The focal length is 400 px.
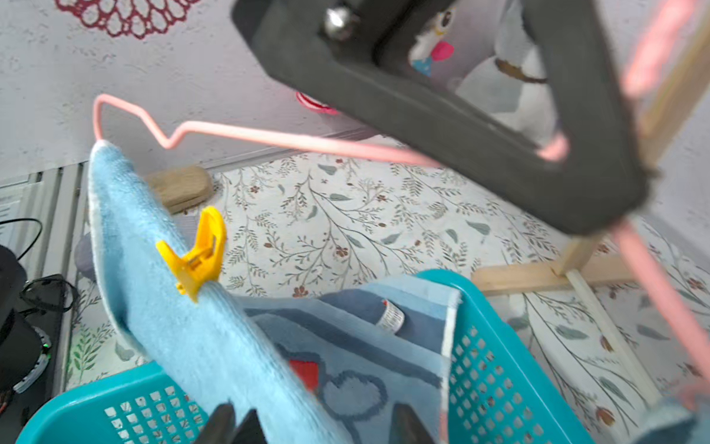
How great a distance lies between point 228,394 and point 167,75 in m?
0.515

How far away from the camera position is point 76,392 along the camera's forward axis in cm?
26.7

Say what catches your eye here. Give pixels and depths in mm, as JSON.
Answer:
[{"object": "yellow clothespin", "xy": [196, 252], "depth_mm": 154}, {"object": "light blue towel", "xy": [229, 347], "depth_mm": 161}]

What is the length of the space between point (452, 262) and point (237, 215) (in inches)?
11.22

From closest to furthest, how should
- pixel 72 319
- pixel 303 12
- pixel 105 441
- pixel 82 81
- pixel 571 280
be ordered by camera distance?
pixel 303 12 → pixel 105 441 → pixel 72 319 → pixel 571 280 → pixel 82 81

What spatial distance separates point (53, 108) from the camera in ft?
1.696

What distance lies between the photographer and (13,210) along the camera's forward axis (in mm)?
512

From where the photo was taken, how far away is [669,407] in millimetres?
210

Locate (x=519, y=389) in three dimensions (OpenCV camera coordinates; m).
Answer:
(0.117, 0.112, 0.308)

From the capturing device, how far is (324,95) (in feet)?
0.291

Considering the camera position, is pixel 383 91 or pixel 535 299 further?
pixel 535 299

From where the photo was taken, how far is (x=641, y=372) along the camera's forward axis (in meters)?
0.414

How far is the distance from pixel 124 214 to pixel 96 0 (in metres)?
0.426

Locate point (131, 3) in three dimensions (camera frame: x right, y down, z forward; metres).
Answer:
(-0.292, -0.266, 0.475)

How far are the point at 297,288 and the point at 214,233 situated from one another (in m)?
0.319

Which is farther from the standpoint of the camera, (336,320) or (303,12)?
(336,320)

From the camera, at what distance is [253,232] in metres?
0.513

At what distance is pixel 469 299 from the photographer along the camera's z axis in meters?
0.342
